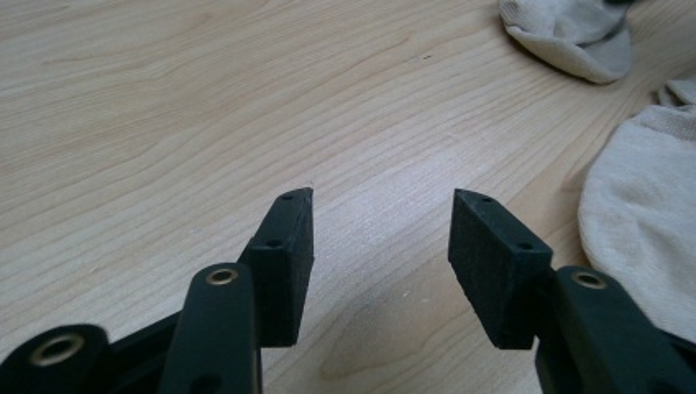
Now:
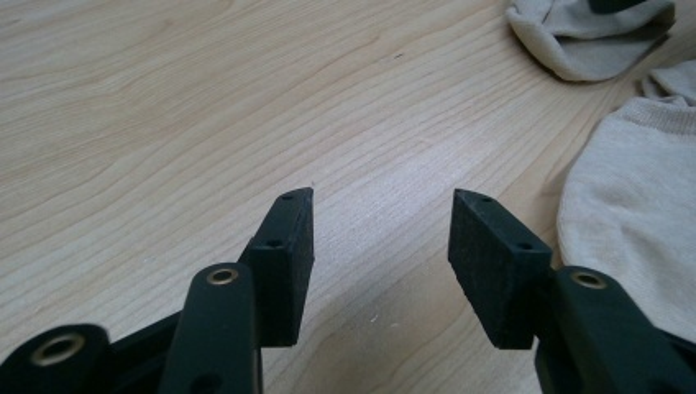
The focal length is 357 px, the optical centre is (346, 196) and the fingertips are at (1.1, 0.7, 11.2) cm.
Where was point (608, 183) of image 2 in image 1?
[626, 181]
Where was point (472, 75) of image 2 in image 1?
[497, 78]
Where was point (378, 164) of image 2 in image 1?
[409, 155]
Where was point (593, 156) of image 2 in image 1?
[612, 157]
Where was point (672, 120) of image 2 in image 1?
[687, 128]
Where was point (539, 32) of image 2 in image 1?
[557, 43]
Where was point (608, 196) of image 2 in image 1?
[625, 193]
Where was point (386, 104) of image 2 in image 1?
[416, 100]
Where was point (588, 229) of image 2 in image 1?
[607, 221]
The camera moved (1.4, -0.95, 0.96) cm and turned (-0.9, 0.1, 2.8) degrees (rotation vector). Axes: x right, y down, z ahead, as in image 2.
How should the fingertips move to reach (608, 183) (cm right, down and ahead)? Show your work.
Match in image 1: (626, 181)
Lens distortion: small
Without the rotation = (626, 181) rotated by (0.9, -0.1, -2.8) degrees = (624, 162)
Parallax in y = 162 − 183 = -21 px
Pixels from centre = 162 − 196 = -34 px
Depth = (focal length × move down − pixels from centre × move ahead) / parallax = (357 × (-0.95) − (-34) × 0.96) / (-21) = (-339.15 − (-32.64)) / (-21) = -306.51 / (-21) = 14.6 cm
Right of the camera ≈ 10.9 cm
Down from the camera ≈ -0.6 cm
From the fingertips = (right, down, depth) − fingertips = (10.9, -0.6, 14.6) − (1.1, 0.7, 11.2) = (9.8, -1.3, 3.4) cm
Between the fingers? no
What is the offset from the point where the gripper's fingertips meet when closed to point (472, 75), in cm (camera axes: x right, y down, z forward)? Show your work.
Match in image 1: (497, 78)
Lens distortion: small
Without the rotation = (497, 78) rotated by (0.9, -0.1, -2.8) degrees = (491, 65)
Parallax in x = 491 − 472 = 19 px
Pixels from centre = 491 − 346 = 145 px
Depth = (focal length × move right − pixels from centre × move ahead) / parallax = (357 × 1.4 − 145 × 0.96) / 19 = (499.8 − 139.2) / 19 = 360.6 / 19 = 19.0 cm
Right of the camera = (x − centre x) × depth / focal length = (472 − 346) × 19.0 / 357 = 6.7 cm
Down from the camera = (y − centre y) × depth / focal length = (75 − 196) × 19.0 / 357 = -6.4 cm
From the fingertips = (right, down, depth) − fingertips = (6.7, -6.4, 19.0) − (1.1, 0.7, 11.2) = (5.6, -7.1, 7.8) cm
Between the fingers? no
